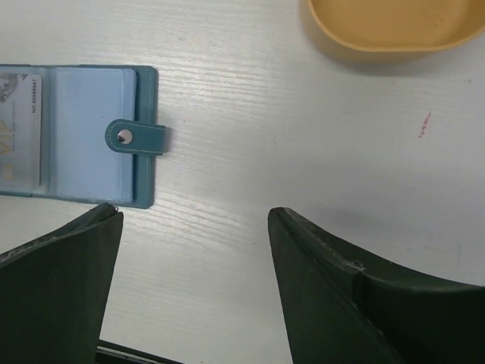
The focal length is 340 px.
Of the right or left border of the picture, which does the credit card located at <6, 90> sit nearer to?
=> Left
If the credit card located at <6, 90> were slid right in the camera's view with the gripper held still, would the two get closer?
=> Yes
